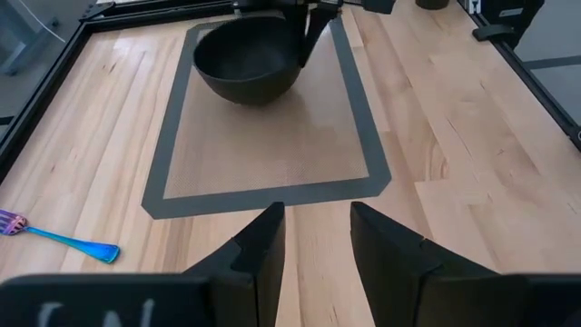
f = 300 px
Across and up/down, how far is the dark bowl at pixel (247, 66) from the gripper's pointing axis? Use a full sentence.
The alignment correction needed for the dark bowl at pixel (247, 66) in the gripper's own frame is 8.1 centimetres to the left and 4.5 centimetres up.
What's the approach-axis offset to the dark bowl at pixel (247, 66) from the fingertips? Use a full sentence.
Along where the gripper points, the separation between its tips and the dark bowl at pixel (247, 66) is 37.8 centimetres.
